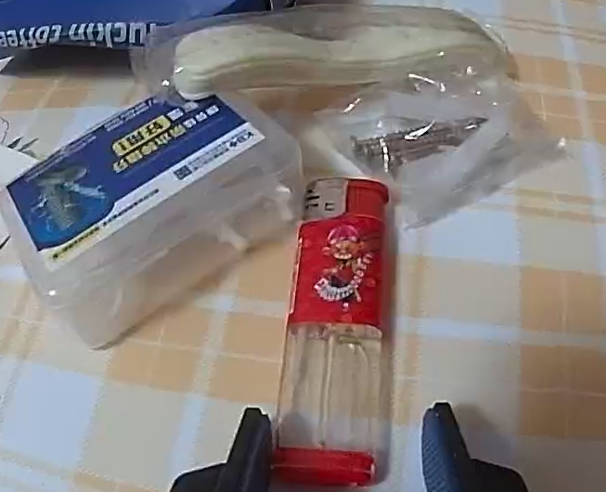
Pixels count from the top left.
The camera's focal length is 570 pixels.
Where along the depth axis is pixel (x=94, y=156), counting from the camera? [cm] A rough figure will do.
15 centimetres
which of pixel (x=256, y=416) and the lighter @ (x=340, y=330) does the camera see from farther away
The lighter @ (x=340, y=330)
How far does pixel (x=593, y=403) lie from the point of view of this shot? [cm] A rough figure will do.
12 centimetres
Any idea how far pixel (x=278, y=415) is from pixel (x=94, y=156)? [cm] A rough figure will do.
9 centimetres
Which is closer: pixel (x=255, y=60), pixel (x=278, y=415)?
Pixel (x=278, y=415)
